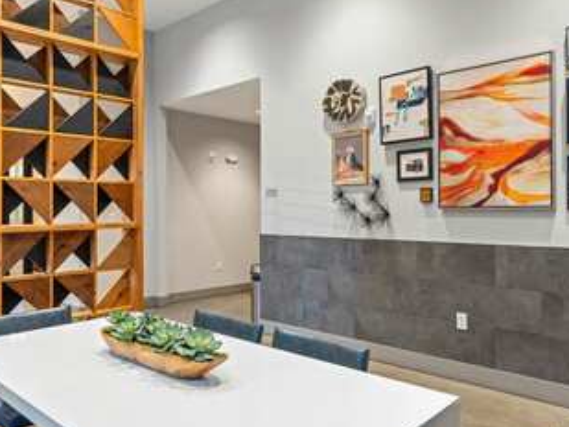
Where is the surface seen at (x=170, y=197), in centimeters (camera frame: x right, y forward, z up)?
(-154, 674, 21)

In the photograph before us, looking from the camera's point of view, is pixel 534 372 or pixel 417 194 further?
pixel 417 194

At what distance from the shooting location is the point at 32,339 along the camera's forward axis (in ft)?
7.01

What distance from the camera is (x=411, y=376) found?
3.91m

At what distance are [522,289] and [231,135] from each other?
5.09 m

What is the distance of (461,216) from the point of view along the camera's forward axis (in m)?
3.81

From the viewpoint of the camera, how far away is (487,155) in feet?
11.9

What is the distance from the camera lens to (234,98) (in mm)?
6144

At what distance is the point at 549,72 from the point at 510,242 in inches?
46.1

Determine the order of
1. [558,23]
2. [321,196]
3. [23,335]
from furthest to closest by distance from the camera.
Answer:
1. [321,196]
2. [558,23]
3. [23,335]

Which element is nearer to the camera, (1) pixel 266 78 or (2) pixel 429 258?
(2) pixel 429 258

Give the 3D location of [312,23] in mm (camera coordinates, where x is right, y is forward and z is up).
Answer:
(264, 4795, 1825)

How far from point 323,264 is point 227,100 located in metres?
2.67

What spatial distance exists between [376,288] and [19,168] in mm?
3058

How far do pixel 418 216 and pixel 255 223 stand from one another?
4244 mm

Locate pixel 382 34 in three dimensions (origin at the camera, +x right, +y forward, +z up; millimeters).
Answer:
(834, 4283, 1534)

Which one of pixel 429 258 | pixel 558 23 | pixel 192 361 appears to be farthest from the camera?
pixel 429 258

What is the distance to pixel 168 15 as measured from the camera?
6.13m

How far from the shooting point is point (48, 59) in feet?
10.4

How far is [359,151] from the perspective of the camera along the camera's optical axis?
4.40 metres

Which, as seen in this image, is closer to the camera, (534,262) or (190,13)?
(534,262)

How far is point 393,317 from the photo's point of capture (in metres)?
4.18

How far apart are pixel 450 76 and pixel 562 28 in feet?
2.58
